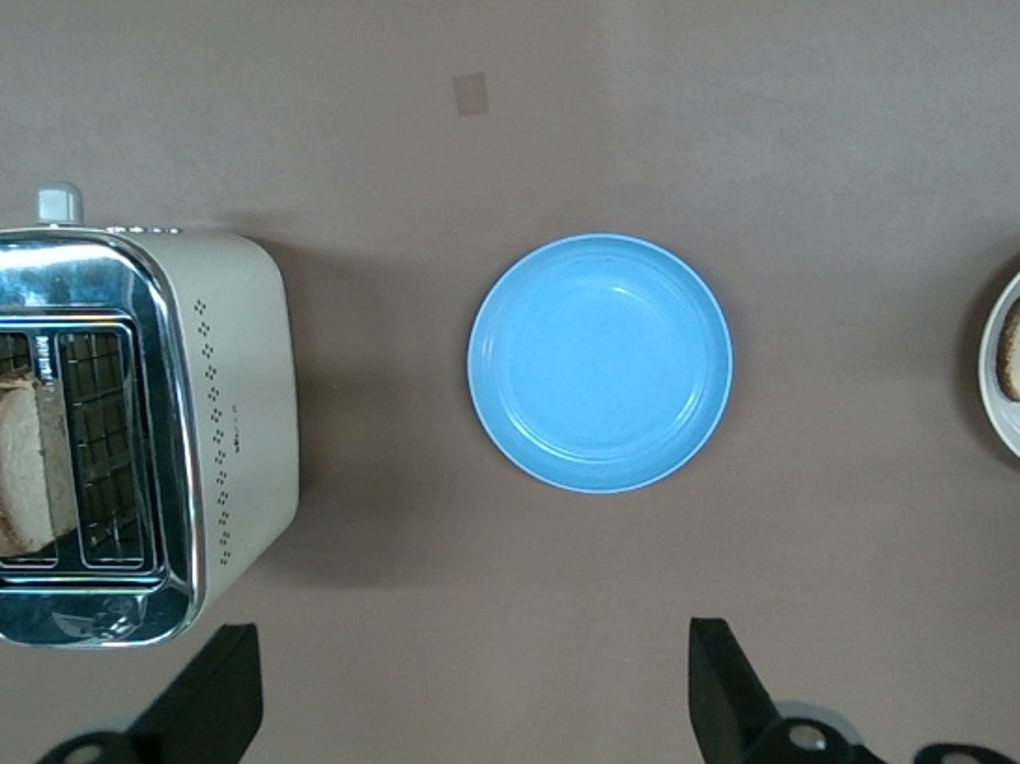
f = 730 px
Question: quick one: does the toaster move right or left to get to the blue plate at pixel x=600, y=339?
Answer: right

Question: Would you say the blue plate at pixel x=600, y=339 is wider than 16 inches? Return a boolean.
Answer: false

